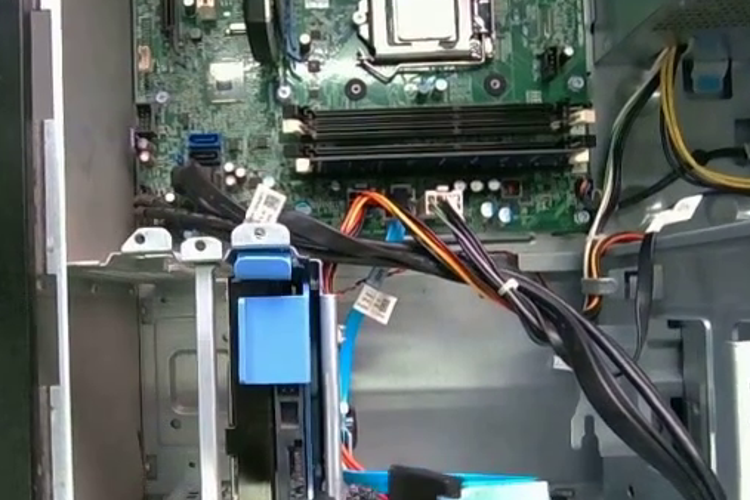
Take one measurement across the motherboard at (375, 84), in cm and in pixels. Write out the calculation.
Real size ≈ 24.3 cm
Opposite edges: (136, 84), (589, 84)
Apparent size = 589 − 136 = 453 px
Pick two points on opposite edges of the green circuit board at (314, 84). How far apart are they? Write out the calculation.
Real size ≈ 24.2 cm
Opposite edges: (136, 84), (588, 84)
Apparent size = 588 − 136 = 452 px
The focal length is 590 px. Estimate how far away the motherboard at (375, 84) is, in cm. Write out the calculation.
Distance from the camera = focal length × real size / apparent size = 590 × 24.3 / 453 = 31.6 cm
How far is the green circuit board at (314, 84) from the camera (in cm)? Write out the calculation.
Distance from the camera = focal length × real size / apparent size = 590 × 24.2 / 452 = 31.6 cm
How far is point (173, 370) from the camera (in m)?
0.328
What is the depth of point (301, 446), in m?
0.180
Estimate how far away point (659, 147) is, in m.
0.316
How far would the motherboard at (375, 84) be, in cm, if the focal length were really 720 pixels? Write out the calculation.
Distance from the camera = focal length × real size / apparent size = 720 × 24.3 / 453 = 38.6 cm
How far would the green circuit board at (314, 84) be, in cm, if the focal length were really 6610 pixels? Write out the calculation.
Distance from the camera = focal length × real size / apparent size = 6610 × 24.2 / 452 = 353.9 cm
